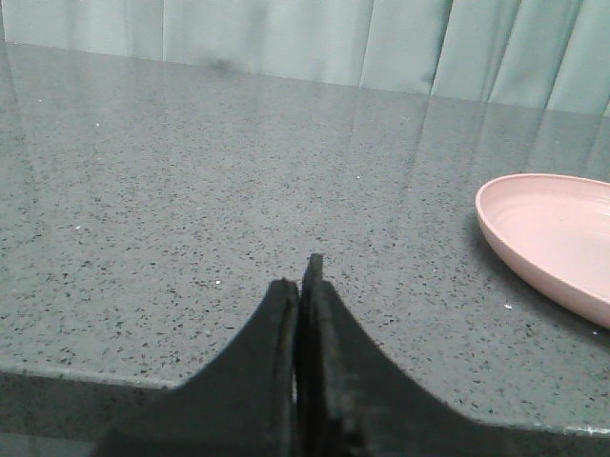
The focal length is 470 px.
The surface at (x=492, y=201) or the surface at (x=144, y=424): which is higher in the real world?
surface at (x=144, y=424)
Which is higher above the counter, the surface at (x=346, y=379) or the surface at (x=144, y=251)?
surface at (x=346, y=379)
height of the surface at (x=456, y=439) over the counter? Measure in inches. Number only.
4.0
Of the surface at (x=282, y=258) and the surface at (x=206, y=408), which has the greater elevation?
surface at (x=206, y=408)
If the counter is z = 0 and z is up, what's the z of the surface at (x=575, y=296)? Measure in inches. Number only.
0.9
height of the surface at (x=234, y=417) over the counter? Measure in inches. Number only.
4.0
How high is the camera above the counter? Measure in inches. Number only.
6.0
